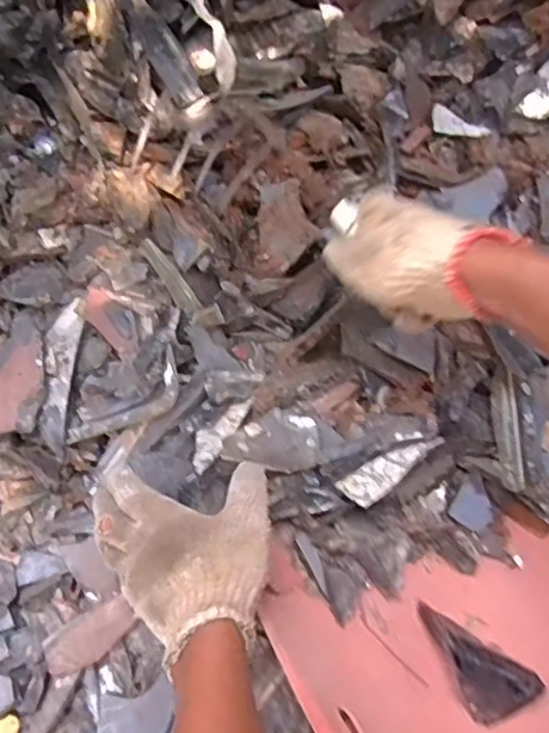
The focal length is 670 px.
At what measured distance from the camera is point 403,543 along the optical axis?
58.2cm

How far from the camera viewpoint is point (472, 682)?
1.682ft

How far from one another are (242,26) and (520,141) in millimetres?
327

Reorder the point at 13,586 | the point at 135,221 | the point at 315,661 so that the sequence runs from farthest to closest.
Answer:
1. the point at 135,221
2. the point at 13,586
3. the point at 315,661

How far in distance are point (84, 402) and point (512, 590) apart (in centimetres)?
41.3

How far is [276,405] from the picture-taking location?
0.571 metres

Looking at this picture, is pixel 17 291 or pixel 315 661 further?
pixel 17 291

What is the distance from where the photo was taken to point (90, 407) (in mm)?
610

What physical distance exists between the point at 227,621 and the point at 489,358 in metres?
0.338

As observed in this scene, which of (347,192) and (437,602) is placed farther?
(347,192)

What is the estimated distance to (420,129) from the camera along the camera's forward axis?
2.385 ft

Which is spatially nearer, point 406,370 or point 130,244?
point 406,370

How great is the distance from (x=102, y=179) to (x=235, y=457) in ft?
0.989

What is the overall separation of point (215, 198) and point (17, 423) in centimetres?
32.3

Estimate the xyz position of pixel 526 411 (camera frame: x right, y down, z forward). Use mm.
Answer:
(219, 39, 599)

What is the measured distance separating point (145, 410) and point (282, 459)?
0.132m

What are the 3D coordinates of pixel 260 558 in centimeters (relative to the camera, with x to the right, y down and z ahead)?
(-1.0, 13.0, 45.6)

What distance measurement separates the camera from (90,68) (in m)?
0.658

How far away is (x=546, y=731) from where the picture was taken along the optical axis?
1.742 feet

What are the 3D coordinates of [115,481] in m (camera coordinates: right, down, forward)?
(-0.121, 0.087, 0.497)

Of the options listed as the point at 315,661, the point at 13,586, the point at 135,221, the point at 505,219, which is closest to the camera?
the point at 315,661

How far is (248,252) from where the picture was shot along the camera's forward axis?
0.710 meters

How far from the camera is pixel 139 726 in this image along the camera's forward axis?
544 millimetres
